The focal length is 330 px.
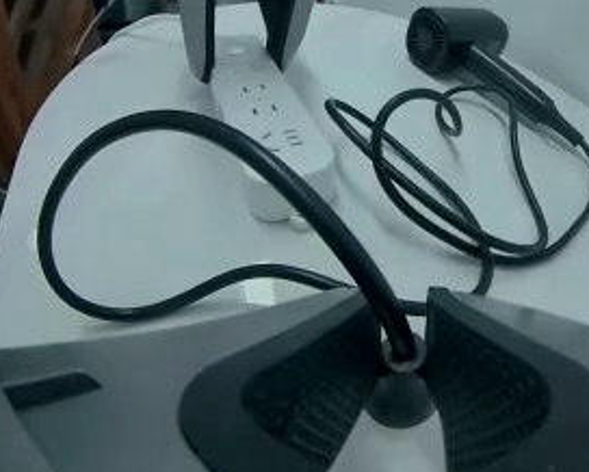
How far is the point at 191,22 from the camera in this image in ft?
0.726

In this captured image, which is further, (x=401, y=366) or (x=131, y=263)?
(x=131, y=263)

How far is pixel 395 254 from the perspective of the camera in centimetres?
17.7

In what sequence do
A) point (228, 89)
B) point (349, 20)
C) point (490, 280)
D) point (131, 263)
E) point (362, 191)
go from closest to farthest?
1. point (490, 280)
2. point (131, 263)
3. point (362, 191)
4. point (228, 89)
5. point (349, 20)

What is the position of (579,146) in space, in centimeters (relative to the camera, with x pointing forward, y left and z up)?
(21.8, -25.7, 6.8)

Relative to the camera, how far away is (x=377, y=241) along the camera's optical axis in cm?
18.3

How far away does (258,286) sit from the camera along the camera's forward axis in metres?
0.171

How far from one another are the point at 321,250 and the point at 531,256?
0.120m

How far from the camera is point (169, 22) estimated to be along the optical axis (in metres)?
0.384

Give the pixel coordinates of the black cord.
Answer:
(159,120)

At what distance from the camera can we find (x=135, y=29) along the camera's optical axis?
376 millimetres

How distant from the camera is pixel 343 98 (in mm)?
274

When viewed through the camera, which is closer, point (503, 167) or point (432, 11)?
point (503, 167)

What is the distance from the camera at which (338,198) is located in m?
0.206

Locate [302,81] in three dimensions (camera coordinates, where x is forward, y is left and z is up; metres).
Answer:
(0.296, -0.001, 0.145)

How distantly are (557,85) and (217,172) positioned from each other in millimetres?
436

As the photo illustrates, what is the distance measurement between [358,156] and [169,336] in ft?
0.574

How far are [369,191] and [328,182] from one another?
3.4 cm
